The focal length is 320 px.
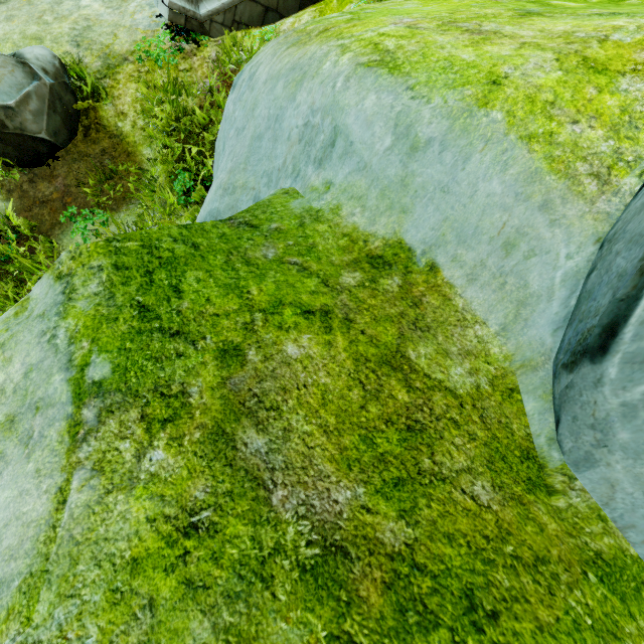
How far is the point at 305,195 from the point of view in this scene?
1893 millimetres

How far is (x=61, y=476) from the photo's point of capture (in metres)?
1.15

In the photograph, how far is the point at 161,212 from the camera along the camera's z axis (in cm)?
425

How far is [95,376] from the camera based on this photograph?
1.29 metres

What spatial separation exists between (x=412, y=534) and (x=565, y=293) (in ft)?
3.56

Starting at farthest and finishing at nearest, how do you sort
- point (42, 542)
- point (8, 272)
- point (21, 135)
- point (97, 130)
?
point (97, 130)
point (8, 272)
point (21, 135)
point (42, 542)

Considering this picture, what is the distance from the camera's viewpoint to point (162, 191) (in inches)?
173

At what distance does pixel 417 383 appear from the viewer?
1.24 meters

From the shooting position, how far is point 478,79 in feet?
4.97

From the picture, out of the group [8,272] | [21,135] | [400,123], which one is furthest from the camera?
[8,272]

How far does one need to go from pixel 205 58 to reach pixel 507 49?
4.59 m

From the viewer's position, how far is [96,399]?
1.25 m

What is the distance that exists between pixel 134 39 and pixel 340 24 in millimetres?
4074

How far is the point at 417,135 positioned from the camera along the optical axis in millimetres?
1514

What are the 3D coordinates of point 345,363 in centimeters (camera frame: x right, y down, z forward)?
(9, 17, 127)

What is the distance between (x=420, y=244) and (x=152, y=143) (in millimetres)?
4577

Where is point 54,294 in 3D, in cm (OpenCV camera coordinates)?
(-134, -14, 162)

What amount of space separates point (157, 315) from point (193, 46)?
5199 millimetres

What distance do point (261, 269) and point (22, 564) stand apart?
1.35m

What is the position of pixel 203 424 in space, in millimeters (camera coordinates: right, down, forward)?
(-425, 367, 1156)

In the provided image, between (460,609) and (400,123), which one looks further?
(400,123)

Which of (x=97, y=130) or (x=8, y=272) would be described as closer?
(x=8, y=272)

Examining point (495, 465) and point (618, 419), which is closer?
point (618, 419)
